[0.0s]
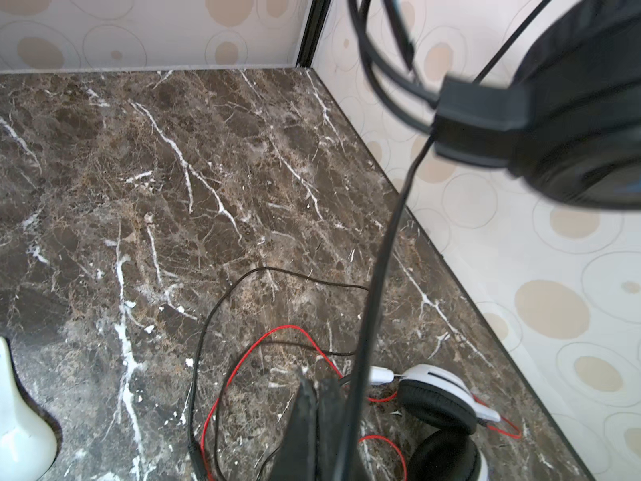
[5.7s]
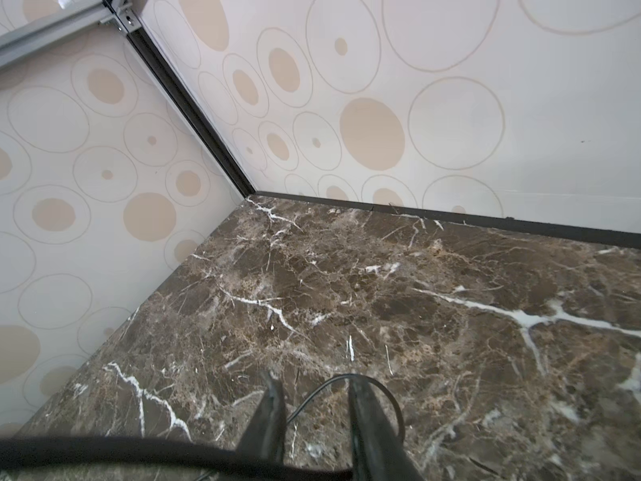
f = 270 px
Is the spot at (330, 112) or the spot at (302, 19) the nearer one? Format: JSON {"value": "spot at (302, 19)"}
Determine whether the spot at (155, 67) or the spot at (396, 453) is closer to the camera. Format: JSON {"value": "spot at (396, 453)"}
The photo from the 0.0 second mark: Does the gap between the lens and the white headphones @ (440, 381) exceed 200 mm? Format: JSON {"value": true}
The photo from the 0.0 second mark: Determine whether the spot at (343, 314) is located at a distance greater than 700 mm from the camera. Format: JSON {"value": false}
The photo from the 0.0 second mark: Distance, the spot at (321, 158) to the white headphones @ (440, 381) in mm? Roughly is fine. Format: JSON {"value_mm": 430}
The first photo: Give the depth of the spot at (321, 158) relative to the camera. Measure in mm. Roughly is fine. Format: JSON {"value_mm": 575}
